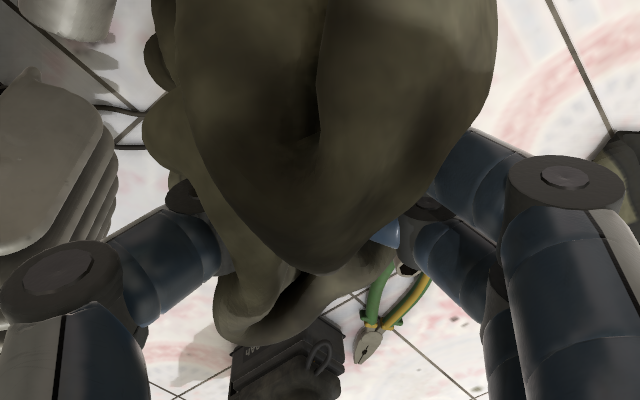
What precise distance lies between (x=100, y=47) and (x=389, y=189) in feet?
1.10

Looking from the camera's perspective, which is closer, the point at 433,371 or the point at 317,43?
the point at 317,43

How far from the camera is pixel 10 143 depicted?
20.3 centimetres

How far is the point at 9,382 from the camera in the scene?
6.3 centimetres

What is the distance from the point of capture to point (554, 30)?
0.35 meters

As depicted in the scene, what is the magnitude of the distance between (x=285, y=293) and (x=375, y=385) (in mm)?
561

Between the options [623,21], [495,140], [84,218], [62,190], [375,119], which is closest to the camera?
[375,119]

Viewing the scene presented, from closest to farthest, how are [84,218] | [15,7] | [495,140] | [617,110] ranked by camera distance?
1. [495,140]
2. [84,218]
3. [15,7]
4. [617,110]

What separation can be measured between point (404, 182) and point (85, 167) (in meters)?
0.20

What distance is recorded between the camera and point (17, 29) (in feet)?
1.08

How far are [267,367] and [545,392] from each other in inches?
18.94

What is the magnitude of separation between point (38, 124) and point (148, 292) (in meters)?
0.17

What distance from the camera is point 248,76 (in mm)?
68

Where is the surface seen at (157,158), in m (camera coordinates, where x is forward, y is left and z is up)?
(0.094, 0.034, 0.009)

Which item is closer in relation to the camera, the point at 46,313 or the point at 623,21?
the point at 46,313

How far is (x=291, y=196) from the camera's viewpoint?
0.07 m

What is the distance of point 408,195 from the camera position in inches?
3.35

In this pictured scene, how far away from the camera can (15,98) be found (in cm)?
21.9

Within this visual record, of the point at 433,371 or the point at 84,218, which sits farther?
the point at 433,371

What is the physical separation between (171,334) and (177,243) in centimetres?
49.9

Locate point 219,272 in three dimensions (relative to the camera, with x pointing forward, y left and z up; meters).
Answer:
(0.106, 0.024, -0.017)

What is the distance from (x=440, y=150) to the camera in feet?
0.27

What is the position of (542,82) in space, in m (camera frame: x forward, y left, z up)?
(0.378, -0.186, 0.098)
